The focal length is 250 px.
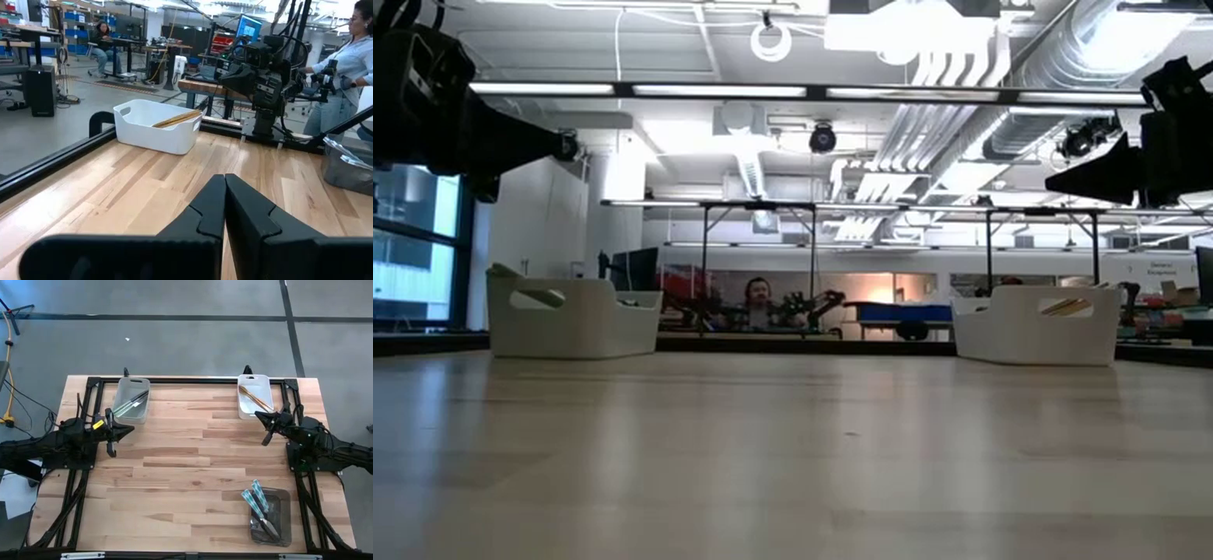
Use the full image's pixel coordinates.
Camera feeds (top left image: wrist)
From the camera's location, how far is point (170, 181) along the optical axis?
47.6cm

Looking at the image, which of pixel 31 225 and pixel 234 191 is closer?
pixel 234 191

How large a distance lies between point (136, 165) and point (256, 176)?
0.255 metres

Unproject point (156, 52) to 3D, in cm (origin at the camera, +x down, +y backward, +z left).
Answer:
(-188.6, -550.4, 63.6)

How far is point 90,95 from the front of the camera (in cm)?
463.3

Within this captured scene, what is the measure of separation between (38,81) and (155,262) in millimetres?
3867

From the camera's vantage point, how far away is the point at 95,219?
0.358 meters

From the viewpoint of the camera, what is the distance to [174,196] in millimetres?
432

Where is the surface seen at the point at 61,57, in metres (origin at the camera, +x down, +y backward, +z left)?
(-1.589, -4.993, 2.385)

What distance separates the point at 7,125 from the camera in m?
2.984

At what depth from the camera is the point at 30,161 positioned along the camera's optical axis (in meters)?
2.267

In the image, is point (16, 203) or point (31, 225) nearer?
point (31, 225)

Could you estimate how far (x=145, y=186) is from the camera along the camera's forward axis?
0.452 m

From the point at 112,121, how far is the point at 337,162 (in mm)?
548

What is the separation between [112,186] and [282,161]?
416 millimetres

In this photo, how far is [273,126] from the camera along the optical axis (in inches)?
28.70

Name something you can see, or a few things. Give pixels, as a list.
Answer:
- person [349,57]

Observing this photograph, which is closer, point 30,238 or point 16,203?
point 30,238
